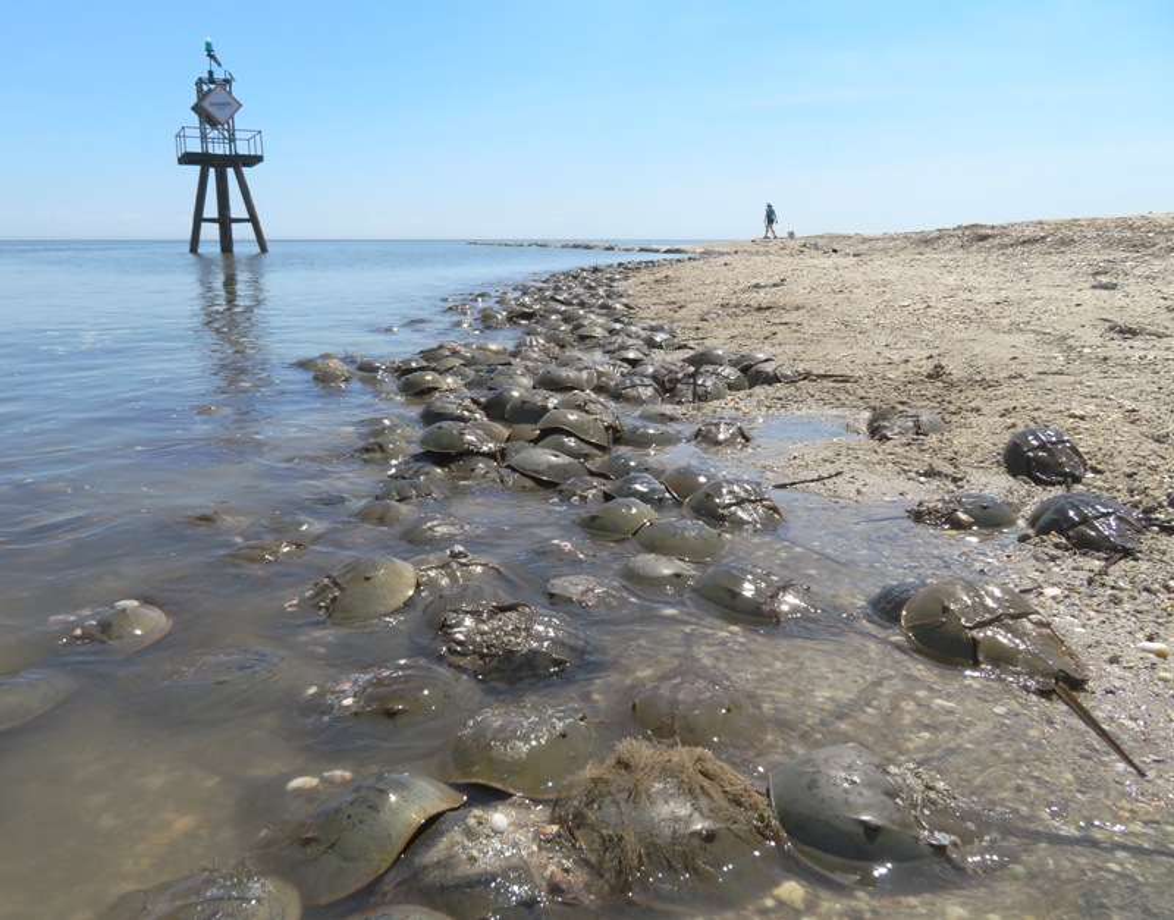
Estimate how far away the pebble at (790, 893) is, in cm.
187.7
